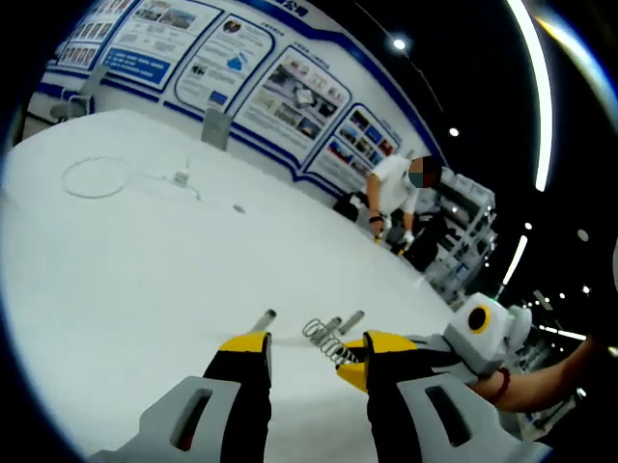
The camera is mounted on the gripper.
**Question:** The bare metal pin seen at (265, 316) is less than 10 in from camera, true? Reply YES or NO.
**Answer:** YES.

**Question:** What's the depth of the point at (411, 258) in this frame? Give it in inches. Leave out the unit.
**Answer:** 92.8

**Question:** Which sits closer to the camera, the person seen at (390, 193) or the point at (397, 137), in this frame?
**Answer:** person seen at (390, 193)

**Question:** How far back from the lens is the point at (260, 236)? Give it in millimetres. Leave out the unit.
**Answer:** 451

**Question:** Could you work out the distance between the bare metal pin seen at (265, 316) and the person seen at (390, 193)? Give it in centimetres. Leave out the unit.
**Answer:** 154.7

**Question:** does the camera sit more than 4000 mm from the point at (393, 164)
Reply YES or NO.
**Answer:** NO.

